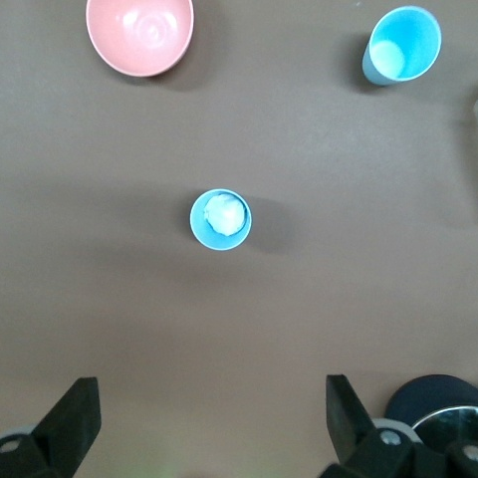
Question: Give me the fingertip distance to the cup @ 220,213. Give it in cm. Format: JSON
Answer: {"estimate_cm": 41.5}

